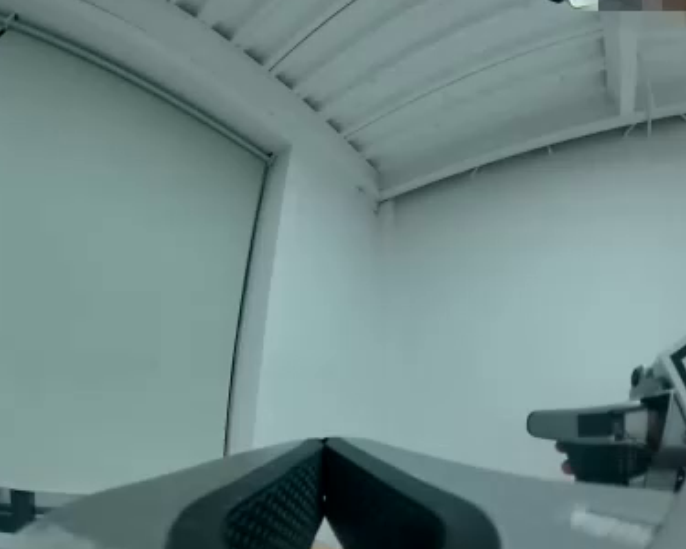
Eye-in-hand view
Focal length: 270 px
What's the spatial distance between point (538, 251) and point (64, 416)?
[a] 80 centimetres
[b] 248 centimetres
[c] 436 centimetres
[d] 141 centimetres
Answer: [b]
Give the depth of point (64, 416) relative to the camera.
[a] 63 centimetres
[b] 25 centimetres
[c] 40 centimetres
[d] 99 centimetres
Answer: [a]
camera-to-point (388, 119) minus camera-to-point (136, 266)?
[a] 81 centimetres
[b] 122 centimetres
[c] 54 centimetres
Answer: [a]
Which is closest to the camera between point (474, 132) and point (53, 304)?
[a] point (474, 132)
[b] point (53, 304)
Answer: [b]
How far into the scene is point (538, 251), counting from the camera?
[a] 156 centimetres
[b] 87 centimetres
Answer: [a]
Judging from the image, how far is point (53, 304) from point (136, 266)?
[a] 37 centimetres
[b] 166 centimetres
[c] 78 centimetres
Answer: [a]
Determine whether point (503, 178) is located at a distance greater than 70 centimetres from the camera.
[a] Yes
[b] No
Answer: [a]
